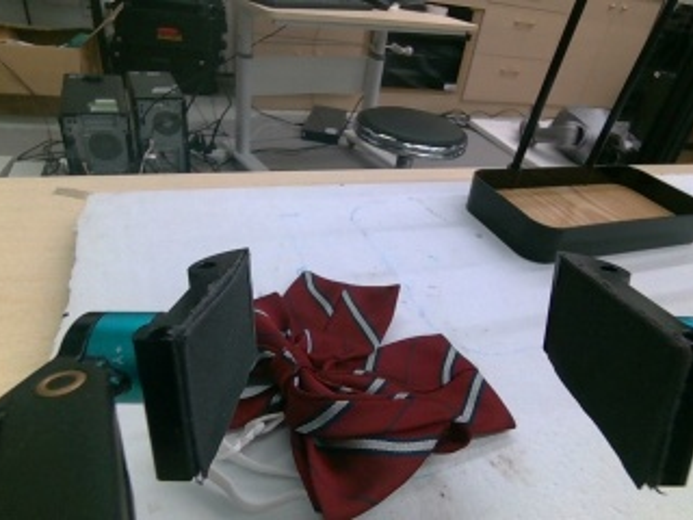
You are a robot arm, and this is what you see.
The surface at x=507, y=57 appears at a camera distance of 111 inches.
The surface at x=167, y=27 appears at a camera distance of 94 inches.
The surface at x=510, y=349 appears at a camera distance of 10 inches.
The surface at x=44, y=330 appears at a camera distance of 10 inches.
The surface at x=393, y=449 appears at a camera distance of 7 inches.
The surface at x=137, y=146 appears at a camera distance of 57 inches.
